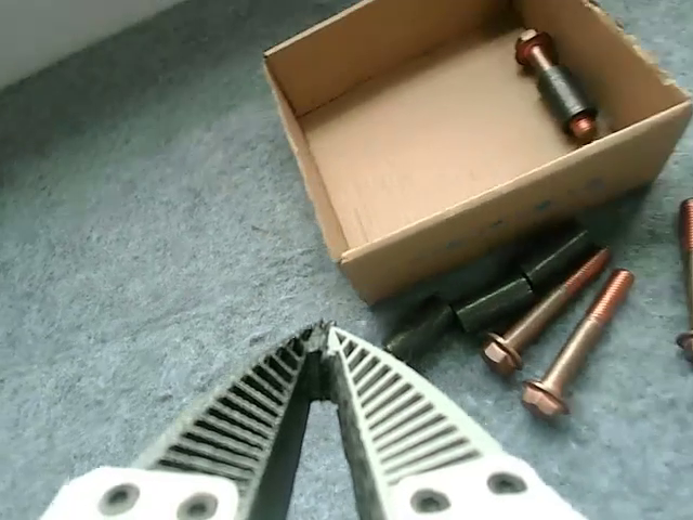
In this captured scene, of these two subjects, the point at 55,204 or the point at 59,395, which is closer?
the point at 59,395

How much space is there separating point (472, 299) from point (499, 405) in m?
0.05

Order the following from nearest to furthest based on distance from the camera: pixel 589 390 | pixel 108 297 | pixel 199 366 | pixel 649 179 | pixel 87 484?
pixel 87 484, pixel 589 390, pixel 649 179, pixel 199 366, pixel 108 297

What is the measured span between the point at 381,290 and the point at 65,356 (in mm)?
201

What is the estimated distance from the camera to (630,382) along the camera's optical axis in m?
0.20

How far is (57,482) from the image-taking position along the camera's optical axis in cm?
26.2

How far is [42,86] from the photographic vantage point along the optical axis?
432 mm

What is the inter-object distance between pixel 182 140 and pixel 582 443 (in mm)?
302

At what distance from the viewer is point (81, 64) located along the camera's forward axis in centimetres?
42.7

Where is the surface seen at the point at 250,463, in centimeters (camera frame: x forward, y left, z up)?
(8.5, 1.6, -3.5)

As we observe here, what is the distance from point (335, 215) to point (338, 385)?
0.554ft

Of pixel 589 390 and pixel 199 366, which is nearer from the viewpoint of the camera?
pixel 589 390

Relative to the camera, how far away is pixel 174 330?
0.916 feet

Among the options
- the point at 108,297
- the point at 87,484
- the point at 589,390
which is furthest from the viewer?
the point at 108,297

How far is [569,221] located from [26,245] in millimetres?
354

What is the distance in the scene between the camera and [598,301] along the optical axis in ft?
0.69

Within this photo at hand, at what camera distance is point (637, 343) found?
0.671ft

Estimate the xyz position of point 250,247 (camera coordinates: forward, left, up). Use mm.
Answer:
(288, 56, 8)

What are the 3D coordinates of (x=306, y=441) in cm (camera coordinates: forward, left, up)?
(23.1, 1.8, -8.5)

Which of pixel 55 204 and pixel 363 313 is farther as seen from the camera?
pixel 55 204

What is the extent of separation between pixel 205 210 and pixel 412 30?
169 mm

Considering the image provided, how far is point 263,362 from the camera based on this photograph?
0.11 metres

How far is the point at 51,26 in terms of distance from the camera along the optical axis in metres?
0.42
